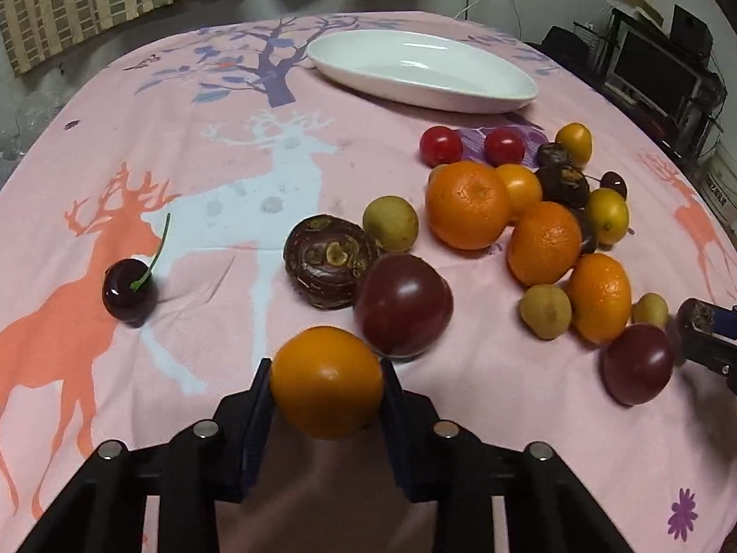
Edge to edge, the small orange fruit spans 3.5 cm.
Looking at the white oval dish and the small orange fruit, what sits nearer the lens is the small orange fruit.
The range from the camera to the dark cherry is 12.7 cm.
The 3D distance between the white oval dish at (422,71) and the dark red-purple plum at (403,303) comes to 34.1 cm.
